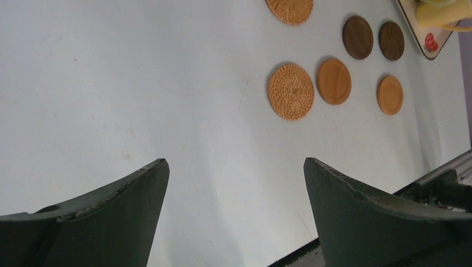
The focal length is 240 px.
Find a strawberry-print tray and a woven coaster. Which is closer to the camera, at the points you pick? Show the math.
Strawberry-print tray: pixel (431, 36), depth: about 62.6 cm
Woven coaster: pixel (290, 93), depth: about 41.5 cm
Compare the depths: 41.5 < 62.6
Answer: woven coaster
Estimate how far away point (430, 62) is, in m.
0.628
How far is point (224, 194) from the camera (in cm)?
36.4
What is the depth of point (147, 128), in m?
0.315
